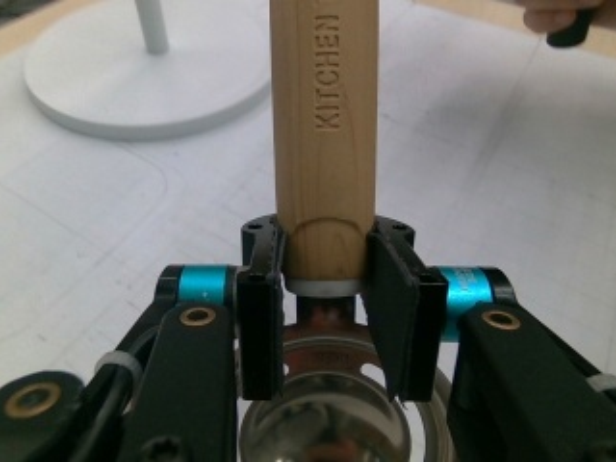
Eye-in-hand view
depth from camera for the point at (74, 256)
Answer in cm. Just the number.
22.5

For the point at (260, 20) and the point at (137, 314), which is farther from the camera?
point at (260, 20)

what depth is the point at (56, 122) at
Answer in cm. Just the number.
28.9

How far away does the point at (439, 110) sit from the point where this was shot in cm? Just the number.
32.7

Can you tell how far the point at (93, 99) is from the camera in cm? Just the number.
29.3

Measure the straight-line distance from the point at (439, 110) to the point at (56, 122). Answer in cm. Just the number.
28.5

